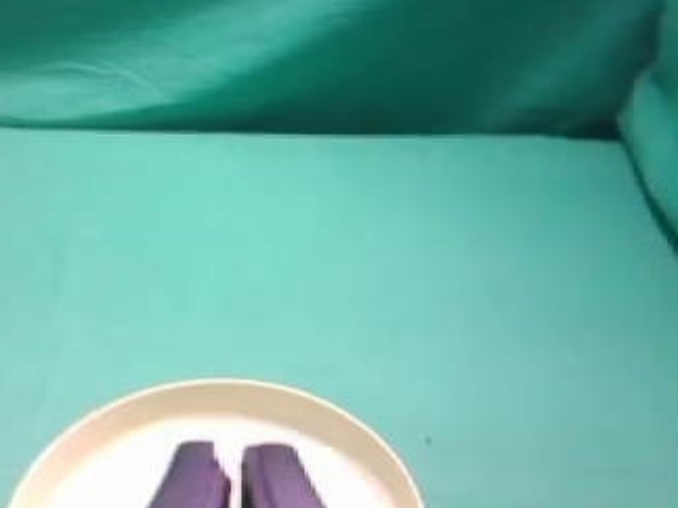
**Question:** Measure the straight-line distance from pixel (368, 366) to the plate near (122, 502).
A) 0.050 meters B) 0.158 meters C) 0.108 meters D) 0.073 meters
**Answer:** B)

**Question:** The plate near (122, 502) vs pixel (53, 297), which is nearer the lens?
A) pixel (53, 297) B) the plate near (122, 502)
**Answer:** B)

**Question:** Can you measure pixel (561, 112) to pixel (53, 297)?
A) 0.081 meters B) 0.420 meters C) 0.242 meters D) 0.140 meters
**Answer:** B)

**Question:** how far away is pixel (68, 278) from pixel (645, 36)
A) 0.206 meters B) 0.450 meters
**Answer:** B)

